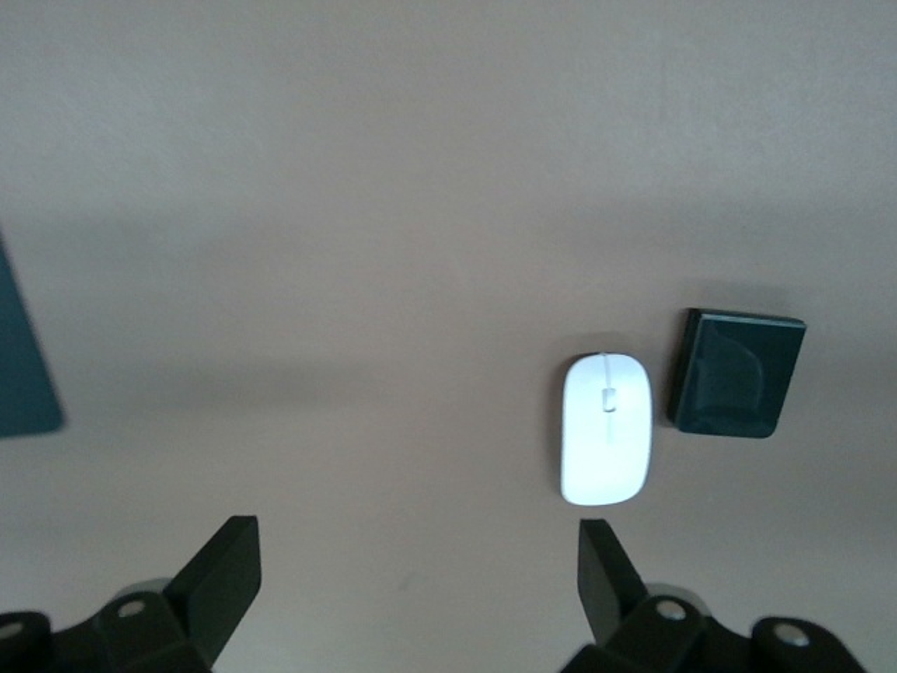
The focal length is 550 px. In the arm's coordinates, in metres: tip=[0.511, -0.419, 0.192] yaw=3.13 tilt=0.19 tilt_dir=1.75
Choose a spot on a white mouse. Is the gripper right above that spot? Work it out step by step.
White mouse: at (606, 440)
Where the gripper would land: (425, 354)
Gap right in the image ≈ 0.117 m
Gap up in the image ≈ -0.056 m
Image right, in the arm's axes = (cos(yaw), sin(yaw)) = (cos(3.13), sin(3.13)) = (-1.000, 0.012)
Image up, in the arm's axes = (-sin(yaw), cos(yaw)) = (-0.012, -1.000)
Move = gap right · image right + gap up · image up = 0.117 · (-1.000, 0.012) + (-0.056) · (-0.012, -1.000) = (-0.116, 0.057) m
Goal = tip + move = (0.511, -0.419) + (-0.116, 0.057) = (0.395, -0.362) m
Distance to move = √((-0.116)² + 0.057²) = 0.129 m
Lined up (within 0.02 m)? 0.129 ≥ 0.02, so no
